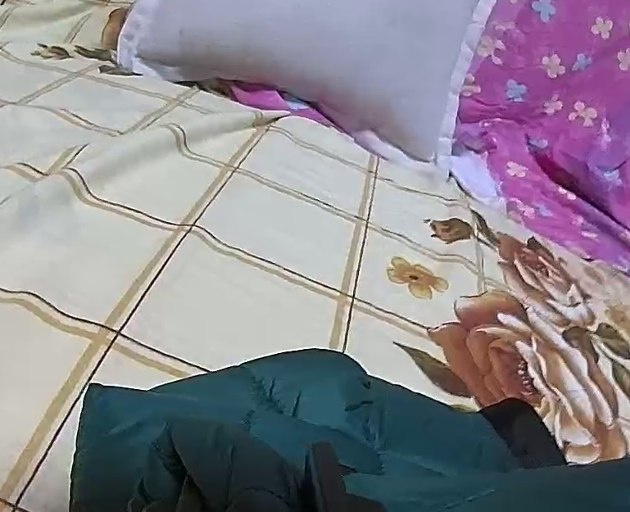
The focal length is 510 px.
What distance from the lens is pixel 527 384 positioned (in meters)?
0.310

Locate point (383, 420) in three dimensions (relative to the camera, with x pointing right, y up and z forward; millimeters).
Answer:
(28, -64, 190)

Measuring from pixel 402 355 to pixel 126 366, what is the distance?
155 millimetres

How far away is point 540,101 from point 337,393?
2.429 feet

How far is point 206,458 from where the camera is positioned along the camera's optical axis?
0.114 m

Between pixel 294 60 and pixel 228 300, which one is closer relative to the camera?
pixel 228 300

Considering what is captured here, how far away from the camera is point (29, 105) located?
35.3cm

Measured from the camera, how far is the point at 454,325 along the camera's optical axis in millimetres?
327

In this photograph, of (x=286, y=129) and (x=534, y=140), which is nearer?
(x=286, y=129)

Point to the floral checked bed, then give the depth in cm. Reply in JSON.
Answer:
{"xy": [102, 206], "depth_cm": 28.5}

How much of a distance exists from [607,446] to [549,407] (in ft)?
0.197

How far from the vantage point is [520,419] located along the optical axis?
23.8 centimetres

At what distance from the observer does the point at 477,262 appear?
0.404 metres

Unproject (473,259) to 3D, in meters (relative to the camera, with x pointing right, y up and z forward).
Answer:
(0.131, 0.000, 0.403)

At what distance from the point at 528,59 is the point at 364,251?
0.559 meters

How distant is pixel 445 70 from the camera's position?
22.83 inches

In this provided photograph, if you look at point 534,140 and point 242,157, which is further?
point 534,140

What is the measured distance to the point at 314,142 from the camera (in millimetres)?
467

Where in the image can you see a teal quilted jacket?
(471, 485)
